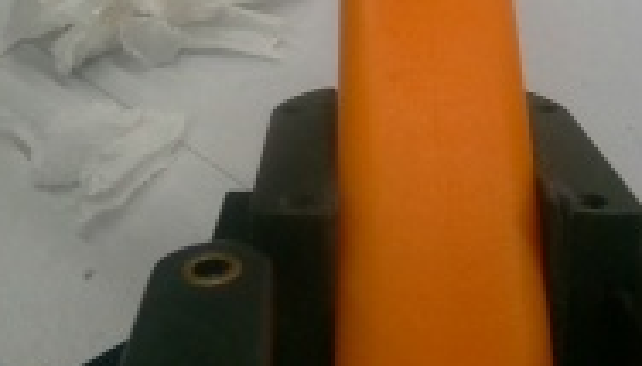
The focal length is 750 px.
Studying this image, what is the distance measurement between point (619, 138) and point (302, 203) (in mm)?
175

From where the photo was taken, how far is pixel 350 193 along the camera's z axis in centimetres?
8.4

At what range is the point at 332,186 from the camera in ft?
0.272

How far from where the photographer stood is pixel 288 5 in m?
0.271

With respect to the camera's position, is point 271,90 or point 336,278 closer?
point 336,278

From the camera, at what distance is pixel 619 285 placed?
7.7 centimetres

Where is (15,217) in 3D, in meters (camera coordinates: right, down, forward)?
(-0.090, 0.010, 0.223)

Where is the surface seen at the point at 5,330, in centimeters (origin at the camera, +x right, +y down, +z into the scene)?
(-8.3, 3.8, 20.2)

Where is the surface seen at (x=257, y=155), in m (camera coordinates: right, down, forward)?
(-0.019, -0.009, 0.230)

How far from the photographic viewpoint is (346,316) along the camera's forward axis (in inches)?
3.10

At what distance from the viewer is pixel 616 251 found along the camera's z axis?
0.075m

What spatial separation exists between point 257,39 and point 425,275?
19.5 cm

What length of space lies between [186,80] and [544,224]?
18.9cm

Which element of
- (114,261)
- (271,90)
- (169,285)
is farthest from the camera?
(271,90)

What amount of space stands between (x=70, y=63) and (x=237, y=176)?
7.6 cm

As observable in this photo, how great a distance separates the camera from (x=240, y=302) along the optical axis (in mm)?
68

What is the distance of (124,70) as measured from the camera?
10.08 inches

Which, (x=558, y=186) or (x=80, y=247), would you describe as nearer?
(x=558, y=186)

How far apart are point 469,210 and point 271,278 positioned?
0.023m

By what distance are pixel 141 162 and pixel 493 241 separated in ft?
0.556

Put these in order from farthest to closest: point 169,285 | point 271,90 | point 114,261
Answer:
point 271,90
point 114,261
point 169,285

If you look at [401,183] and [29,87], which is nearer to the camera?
[401,183]

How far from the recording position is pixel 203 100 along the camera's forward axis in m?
0.245
